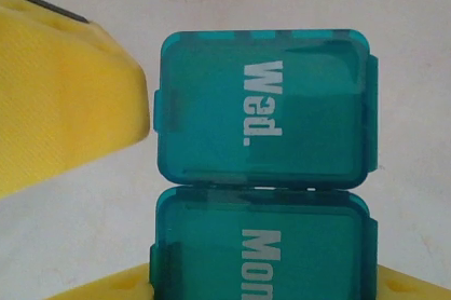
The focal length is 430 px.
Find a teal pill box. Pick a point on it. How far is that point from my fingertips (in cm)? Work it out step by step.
Where the fingertips would meet: pixel (266, 285), depth ~ 9.4 cm
Teal pill box: pixel (262, 200), depth ~ 7.5 cm
Ahead = object depth - fingertip depth = 7.5 - 9.4 = -1.9 cm
Right of the fingertips ~ -0.1 cm
Down from the fingertips ~ -2.2 cm
Total distance = sqrt(ahead**2 + right**2 + down**2) = sqrt((-1.9)**2 + (-0.1)**2 + (-2.2)**2) = 2.9 cm
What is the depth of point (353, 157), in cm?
7.3
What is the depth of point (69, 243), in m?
0.274
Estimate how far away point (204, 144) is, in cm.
7.7
